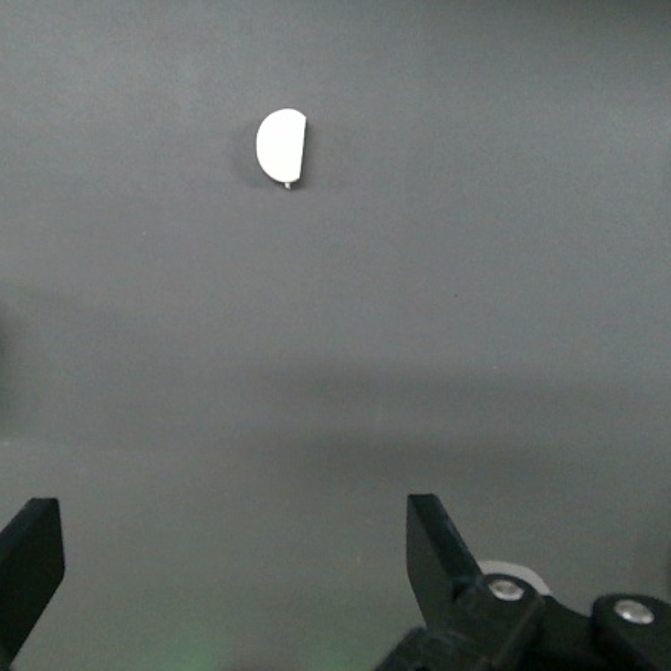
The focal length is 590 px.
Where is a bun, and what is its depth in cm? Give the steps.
Pixel: (283, 147)
Endpoints: (276, 181), (283, 109)
Size in the image = √((283 - 276)² + (181 - 109)²) = 72 px
Physical size ≈ 6.4 cm
Depth = focal length × physical size / size in the image = 590 × 6.4 / 72 = 52.4 cm
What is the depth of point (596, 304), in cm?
58.4
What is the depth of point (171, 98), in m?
0.549
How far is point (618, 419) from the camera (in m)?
0.607
